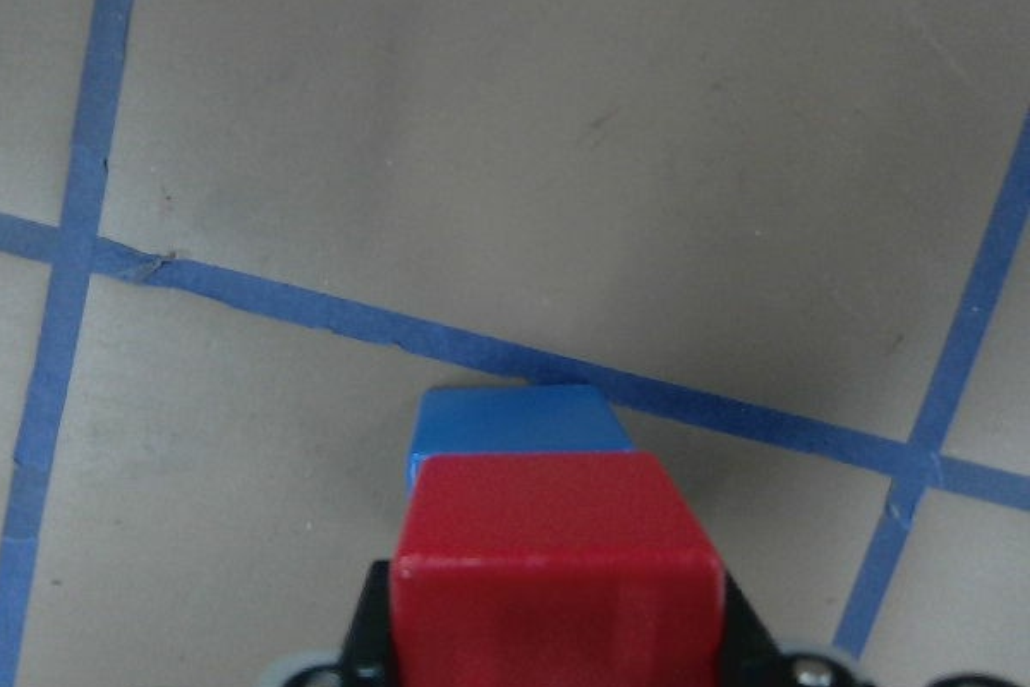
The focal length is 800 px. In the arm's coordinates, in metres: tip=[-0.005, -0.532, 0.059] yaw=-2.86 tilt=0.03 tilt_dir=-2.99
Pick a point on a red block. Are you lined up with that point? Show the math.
Red block: pixel (558, 589)
Spot straight below the gripper: (542, 600)
Gap right in the picture ~ -0.001 m
Gap up in the picture ~ 0.018 m
Picture right, in the arm's axes = (cos(yaw), sin(yaw)) = (cos(-2.86), sin(-2.86)) = (-0.961, -0.278)
Picture up, in the arm's axes = (-sin(yaw), cos(yaw)) = (0.278, -0.961)
Move = gap right * picture right + gap up * picture up = -0.001 * (-0.961, -0.278) + 0.018 * (0.278, -0.961) = (0.006, -0.017) m
Goal = tip + move = (-0.005, -0.532) + (0.006, -0.017) = (0.001, -0.549) m
Distance to move = sqrt(0.006**2 + (-0.017)**2) = 0.018 m
Lined up (within 0.02 m)? 0.018 < 0.02, so yes
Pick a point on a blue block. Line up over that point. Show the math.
Blue block: pixel (514, 421)
Spot straight below the gripper: (542, 600)
Gap right in the picture ~ -0.003 m
Gap up in the picture ~ 0.028 m
Picture right, in the arm's axes = (cos(yaw), sin(yaw)) = (cos(-2.86), sin(-2.86)) = (-0.961, -0.278)
Picture up, in the arm's axes = (-sin(yaw), cos(yaw)) = (0.278, -0.961)
Move = gap right * picture right + gap up * picture up = -0.003 * (-0.961, -0.278) + 0.028 * (0.278, -0.961) = (0.011, -0.026) m
Goal = tip + move = (-0.005, -0.532) + (0.011, -0.026) = (0.006, -0.558) m
Distance to move = sqrt(0.011**2 + (-0.026)**2) = 0.028 m
Lined up before the move (within 0.02 m)? 0.028 >= 0.02, so no
